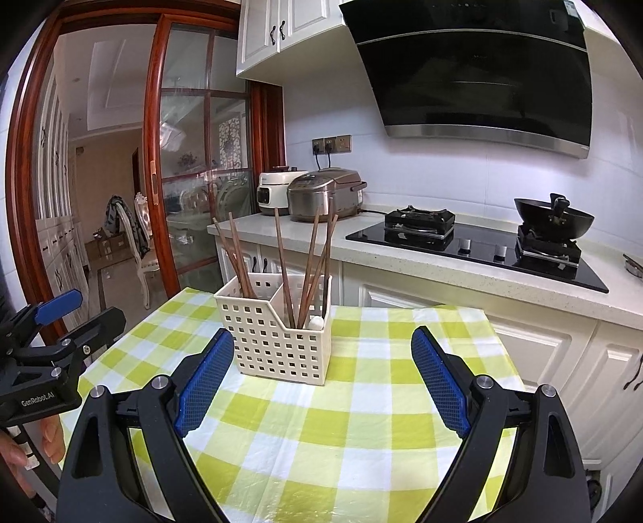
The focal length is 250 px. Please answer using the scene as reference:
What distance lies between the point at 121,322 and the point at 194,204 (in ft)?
4.229

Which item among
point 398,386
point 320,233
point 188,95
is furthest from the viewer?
point 188,95

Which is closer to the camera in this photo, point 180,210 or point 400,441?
point 400,441

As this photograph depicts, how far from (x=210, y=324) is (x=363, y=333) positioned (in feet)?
1.073

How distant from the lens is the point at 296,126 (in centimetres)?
133.7

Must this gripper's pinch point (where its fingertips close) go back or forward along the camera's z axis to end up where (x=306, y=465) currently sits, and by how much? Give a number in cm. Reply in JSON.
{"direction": "forward", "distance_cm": 8.7}

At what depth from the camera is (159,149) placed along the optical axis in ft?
3.020

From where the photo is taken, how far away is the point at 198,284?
1314 millimetres

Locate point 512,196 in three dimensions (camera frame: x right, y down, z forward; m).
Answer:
(0.783, -0.287, 0.774)

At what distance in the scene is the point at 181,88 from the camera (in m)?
0.913

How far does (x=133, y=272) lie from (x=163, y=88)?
3110 millimetres

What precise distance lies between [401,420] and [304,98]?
1554 millimetres

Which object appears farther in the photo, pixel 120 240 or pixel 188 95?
pixel 120 240

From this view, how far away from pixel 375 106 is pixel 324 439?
1.276 meters

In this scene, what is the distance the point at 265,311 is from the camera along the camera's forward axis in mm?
299

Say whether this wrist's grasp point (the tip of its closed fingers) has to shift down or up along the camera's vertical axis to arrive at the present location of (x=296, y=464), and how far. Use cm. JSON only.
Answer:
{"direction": "down", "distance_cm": 19.0}

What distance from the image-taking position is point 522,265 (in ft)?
1.549

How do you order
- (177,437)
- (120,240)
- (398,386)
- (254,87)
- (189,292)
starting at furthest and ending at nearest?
(120,240), (254,87), (189,292), (398,386), (177,437)

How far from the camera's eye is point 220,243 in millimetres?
1148

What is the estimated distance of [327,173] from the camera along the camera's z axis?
96.8 cm

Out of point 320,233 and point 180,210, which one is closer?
point 320,233

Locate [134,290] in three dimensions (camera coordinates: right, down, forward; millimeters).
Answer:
(-2313, 293, 2377)

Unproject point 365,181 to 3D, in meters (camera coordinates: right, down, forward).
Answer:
(0.215, -0.429, 1.193)

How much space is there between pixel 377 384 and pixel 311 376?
3.93 inches

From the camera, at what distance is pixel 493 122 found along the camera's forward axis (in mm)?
635

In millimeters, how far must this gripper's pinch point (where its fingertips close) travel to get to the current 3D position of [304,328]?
197

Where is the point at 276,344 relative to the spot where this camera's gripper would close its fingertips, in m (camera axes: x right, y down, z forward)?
(-0.065, 0.070, 0.192)
